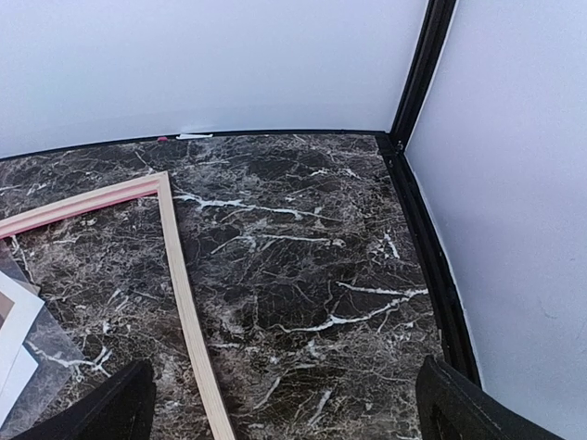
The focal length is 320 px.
**Question:** From where this photo was taken, how far away is the surface at <555, 146> in meters?
**Answer:** 0.233 meters

**Question:** Which one is less deep in the scene, the surface at <260, 279> or the surface at <115, 406>?
**Answer:** The surface at <115, 406>

**Question:** What's the depth to the surface at <372, 241> in meters?
**Answer:** 0.404 meters

**Question:** Is it the surface at <532, 235> or the surface at <211, 193> that's farther from the camera?
**Answer:** The surface at <211, 193>

